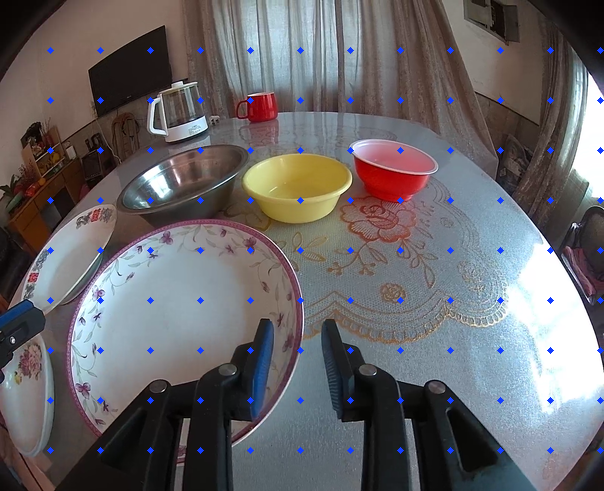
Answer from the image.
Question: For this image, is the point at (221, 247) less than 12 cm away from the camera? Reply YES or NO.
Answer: NO

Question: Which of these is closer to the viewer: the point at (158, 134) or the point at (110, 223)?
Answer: the point at (110, 223)

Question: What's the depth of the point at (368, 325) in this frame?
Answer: about 15.9 cm

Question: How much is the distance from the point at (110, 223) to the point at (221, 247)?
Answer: about 17.0 cm

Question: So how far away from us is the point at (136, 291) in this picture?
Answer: about 17.5 cm

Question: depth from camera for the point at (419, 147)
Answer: about 42.2 cm

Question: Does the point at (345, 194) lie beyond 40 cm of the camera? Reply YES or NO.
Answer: NO

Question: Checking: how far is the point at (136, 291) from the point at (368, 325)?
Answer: about 20.1 cm

